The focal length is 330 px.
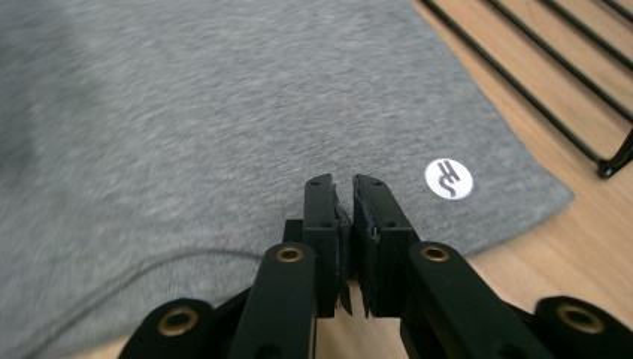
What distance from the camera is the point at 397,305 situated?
0.247 feet

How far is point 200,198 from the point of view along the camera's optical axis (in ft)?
0.37

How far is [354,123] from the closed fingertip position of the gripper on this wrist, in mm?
36

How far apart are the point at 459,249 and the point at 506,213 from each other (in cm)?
3.9

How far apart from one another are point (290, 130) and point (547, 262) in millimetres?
105

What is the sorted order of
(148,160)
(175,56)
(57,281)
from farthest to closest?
1. (175,56)
2. (148,160)
3. (57,281)

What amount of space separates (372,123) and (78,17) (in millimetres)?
138

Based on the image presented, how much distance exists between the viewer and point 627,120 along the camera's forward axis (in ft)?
0.48

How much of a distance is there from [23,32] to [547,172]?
0.736ft

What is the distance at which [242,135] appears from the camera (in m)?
0.12

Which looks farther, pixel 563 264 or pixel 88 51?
pixel 88 51

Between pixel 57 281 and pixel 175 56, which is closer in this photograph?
pixel 57 281

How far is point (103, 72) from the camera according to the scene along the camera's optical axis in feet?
0.43

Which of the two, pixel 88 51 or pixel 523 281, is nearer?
pixel 523 281

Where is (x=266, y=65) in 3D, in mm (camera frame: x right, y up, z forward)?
(-22, 50, 141)

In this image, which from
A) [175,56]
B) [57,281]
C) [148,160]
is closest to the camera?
[57,281]

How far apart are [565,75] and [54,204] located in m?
0.22

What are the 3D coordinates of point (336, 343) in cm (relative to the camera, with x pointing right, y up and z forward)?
(0.6, -5.0, 9.9)

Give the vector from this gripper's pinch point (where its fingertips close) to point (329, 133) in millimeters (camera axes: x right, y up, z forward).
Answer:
(-4, 24, 16)

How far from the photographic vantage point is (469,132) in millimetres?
135

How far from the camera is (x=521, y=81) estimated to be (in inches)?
5.97

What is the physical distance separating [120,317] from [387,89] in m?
0.13

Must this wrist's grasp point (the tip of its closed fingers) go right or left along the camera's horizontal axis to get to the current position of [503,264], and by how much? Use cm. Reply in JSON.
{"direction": "right", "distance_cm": 5.6}

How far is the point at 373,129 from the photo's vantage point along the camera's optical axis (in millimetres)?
132

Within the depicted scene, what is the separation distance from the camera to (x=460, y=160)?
5.06 inches

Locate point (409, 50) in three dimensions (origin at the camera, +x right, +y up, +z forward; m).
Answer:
(0.045, 0.061, 0.154)

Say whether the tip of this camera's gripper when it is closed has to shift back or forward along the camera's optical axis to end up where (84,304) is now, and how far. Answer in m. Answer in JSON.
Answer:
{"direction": "back", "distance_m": 0.031}
